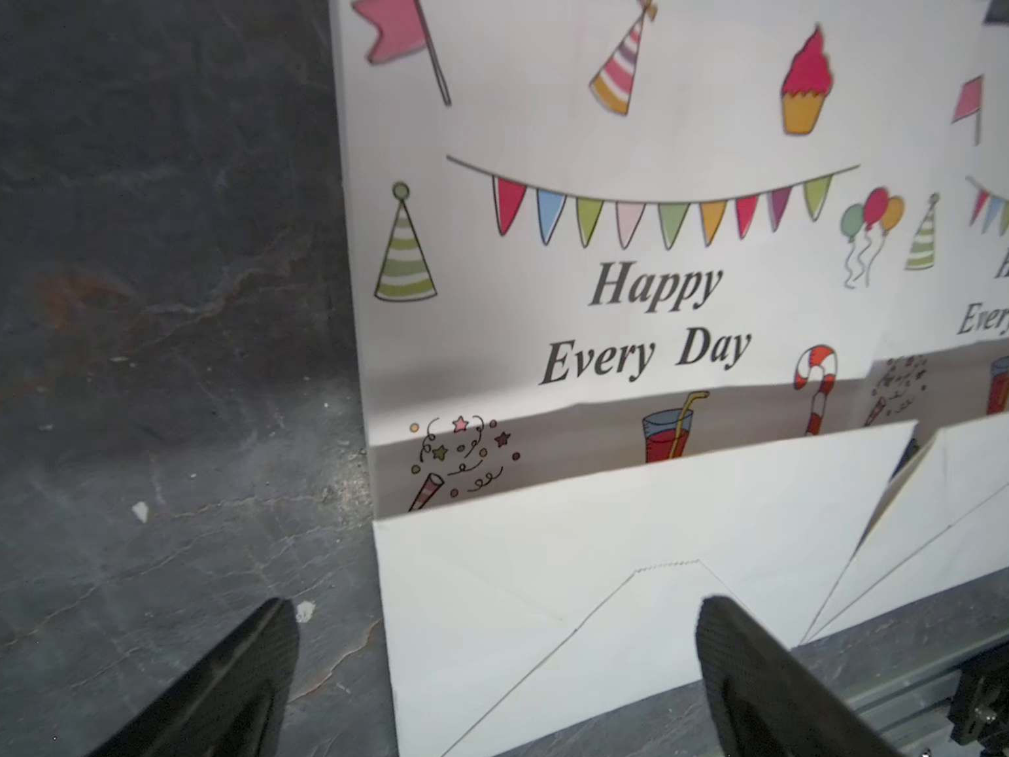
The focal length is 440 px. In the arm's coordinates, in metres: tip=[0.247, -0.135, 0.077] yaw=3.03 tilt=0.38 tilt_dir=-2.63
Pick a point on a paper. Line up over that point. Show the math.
Paper: pixel (547, 587)
Spot straight below the gripper: (433, 489)
Gap right in the picture ≈ 0.044 m
Gap up in the picture ≈ -0.046 m
Picture right, in the arm's axes = (cos(yaw), sin(yaw)) = (cos(3.03), sin(3.03)) = (-0.994, 0.111)
Picture up, in the arm's axes = (-sin(yaw), cos(yaw)) = (-0.111, -0.994)
Move = gap right × picture right + gap up × picture up = 0.044 × (-0.994, 0.111) + (-0.046) × (-0.111, -0.994) = (-0.039, 0.051) m
Target = tip + move = (0.247, -0.135) + (-0.039, 0.051) = (0.208, -0.084) m
Distance to move = √((-0.039)² + 0.051²) = 0.064 m
Lined up to begin with (within 0.02 m)? 0.064 ≥ 0.02, so no
